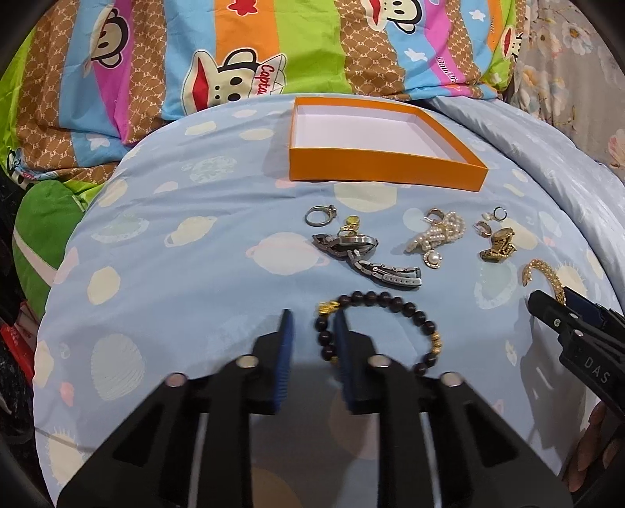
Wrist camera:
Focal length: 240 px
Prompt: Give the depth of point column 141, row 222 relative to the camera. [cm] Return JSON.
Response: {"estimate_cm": 17.5}

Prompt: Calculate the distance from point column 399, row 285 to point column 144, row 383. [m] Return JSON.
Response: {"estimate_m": 0.162}

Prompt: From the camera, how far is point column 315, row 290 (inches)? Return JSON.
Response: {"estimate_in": 5.5}

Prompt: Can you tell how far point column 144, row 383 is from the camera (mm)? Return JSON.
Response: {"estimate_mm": 95}

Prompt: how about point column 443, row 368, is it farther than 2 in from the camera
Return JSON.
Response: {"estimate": true}

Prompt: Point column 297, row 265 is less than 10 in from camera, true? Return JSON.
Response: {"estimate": true}

